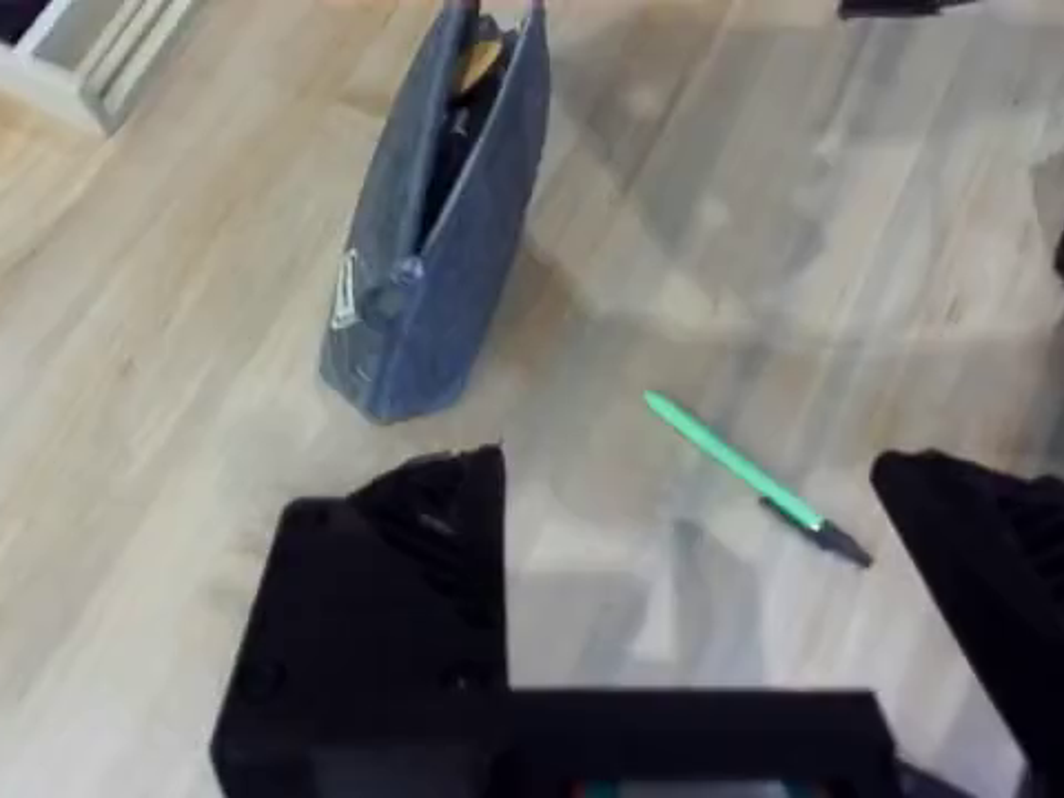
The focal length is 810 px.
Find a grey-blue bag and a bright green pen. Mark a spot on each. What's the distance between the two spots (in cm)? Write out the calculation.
Grey-blue bag: at (437, 222), depth ≈ 35.9 cm
Bright green pen: at (812, 524), depth ≈ 42.2 cm
Gap in the image plane ≈ 23.8 cm
Depth gap = 42.2 − 35.9 = 6.3 cm
Straight-line distance = √(gap in the image plane² + depth gap²) = √(23.8² + 6.3²) = 24.6 cm
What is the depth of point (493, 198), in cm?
37.7
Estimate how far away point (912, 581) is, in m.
0.424
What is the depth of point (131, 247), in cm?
44.9
